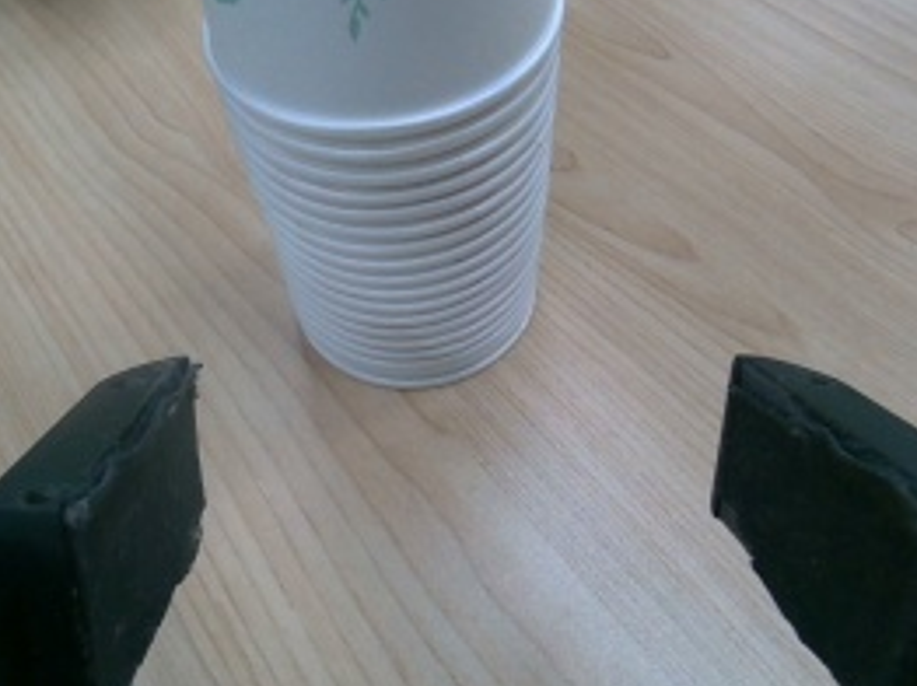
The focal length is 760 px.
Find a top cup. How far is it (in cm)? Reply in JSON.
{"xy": [365, 33], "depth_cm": 12.2}
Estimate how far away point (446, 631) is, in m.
0.180
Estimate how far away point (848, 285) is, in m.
0.219
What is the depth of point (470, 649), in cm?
17.8
